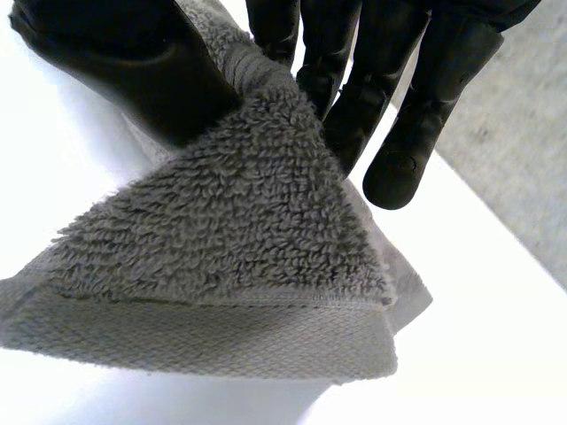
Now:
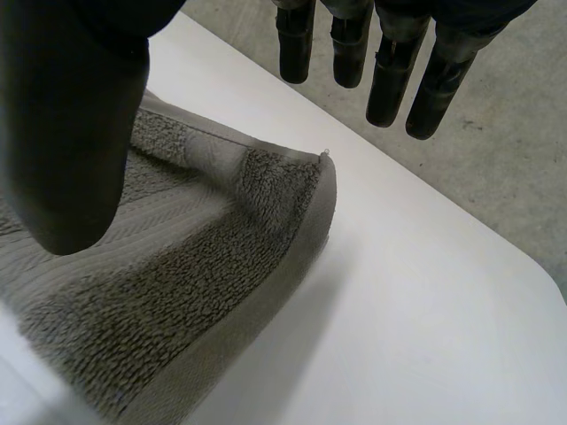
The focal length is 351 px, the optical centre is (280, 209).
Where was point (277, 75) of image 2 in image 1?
hidden
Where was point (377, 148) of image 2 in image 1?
[495, 215]
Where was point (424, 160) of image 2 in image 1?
[543, 241]
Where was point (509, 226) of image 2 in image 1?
out of view
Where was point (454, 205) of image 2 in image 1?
[565, 295]
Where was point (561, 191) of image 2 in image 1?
out of view
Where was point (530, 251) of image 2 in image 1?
out of view
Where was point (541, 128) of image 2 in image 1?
out of view
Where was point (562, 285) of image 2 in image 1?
out of view
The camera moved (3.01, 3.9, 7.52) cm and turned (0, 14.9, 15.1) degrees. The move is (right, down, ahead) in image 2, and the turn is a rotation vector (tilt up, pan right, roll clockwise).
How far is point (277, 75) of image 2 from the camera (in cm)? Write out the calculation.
In image 1: hidden, so can't triangulate
Depth by eye: about 60.7 cm
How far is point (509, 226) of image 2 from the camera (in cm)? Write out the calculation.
In image 1: out of view, so can't triangulate
Depth by eye: about 53.6 cm
